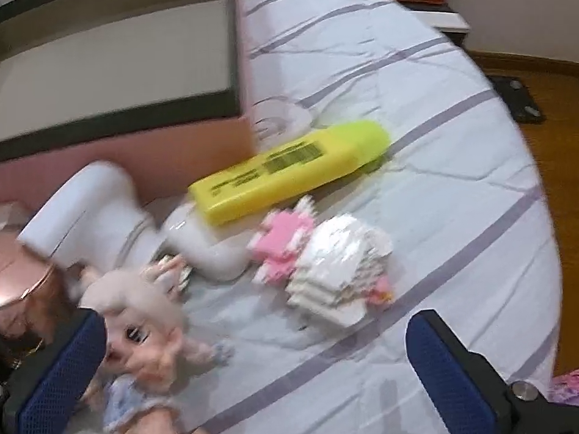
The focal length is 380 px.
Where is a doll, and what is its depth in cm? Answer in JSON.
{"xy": [146, 337], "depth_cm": 11.7}
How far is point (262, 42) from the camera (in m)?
0.256
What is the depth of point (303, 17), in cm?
26.7
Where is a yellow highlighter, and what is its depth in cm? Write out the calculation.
Location: (316, 158)
Opposite edges: (281, 145), (302, 194)
Span in pixels = √((302 - 281)² + (194 - 145)²) = 53 px
Actual span ≈ 2.4 cm
Distance = focal length × actual span / span in pixels = 380 × 2.4 / 53 = 17.2 cm
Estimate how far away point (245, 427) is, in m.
0.124
